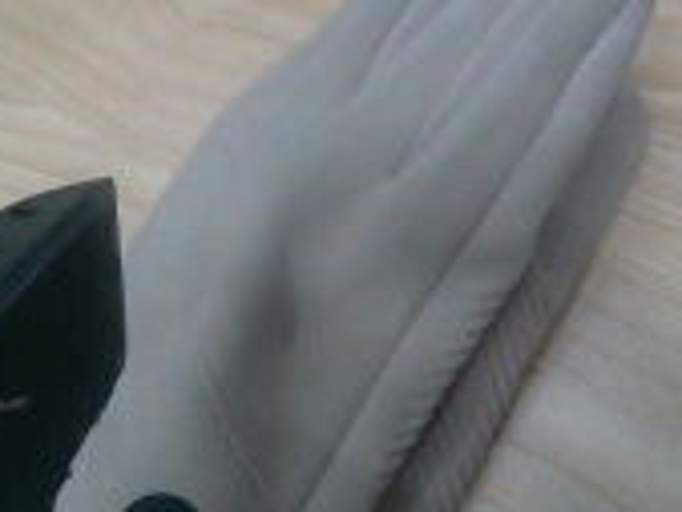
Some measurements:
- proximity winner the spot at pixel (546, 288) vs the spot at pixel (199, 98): the spot at pixel (546, 288)
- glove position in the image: (389, 256)
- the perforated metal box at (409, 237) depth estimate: perforated metal box not found
